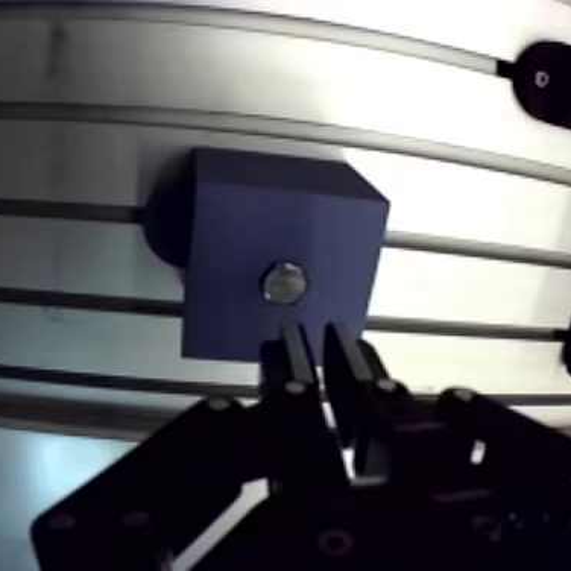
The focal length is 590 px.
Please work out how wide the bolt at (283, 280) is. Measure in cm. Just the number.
1.7
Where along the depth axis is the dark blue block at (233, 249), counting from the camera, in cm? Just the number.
22.0
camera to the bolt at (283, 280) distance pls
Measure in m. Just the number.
0.224
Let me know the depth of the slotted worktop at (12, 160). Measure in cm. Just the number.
27.2
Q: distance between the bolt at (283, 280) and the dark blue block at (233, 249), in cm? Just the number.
2.3
